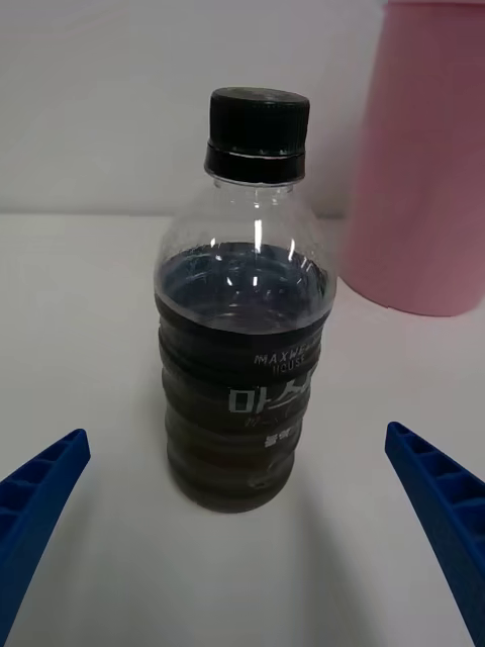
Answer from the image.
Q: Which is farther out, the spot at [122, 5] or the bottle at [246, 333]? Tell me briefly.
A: the spot at [122, 5]
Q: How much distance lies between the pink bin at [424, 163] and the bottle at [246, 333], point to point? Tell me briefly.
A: Best guess: 248 millimetres.
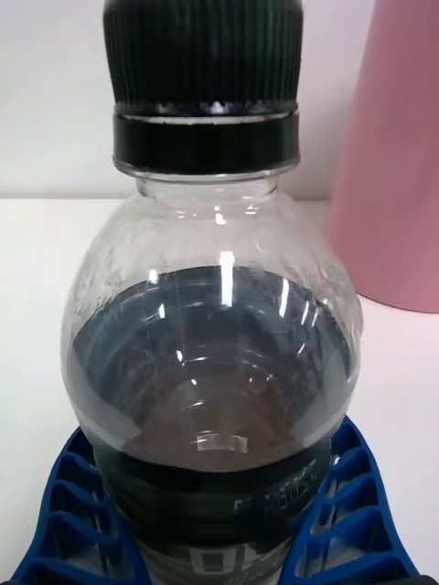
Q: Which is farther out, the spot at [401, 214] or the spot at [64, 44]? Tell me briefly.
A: the spot at [64, 44]
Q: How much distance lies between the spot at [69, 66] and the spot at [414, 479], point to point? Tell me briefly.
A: Best guess: 460 millimetres.
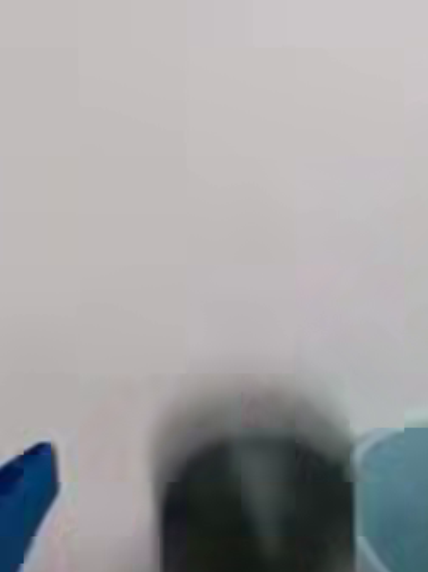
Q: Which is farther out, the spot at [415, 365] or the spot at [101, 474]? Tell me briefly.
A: the spot at [415, 365]
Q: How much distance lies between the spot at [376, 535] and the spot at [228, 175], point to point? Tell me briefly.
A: Best guess: 223 millimetres.
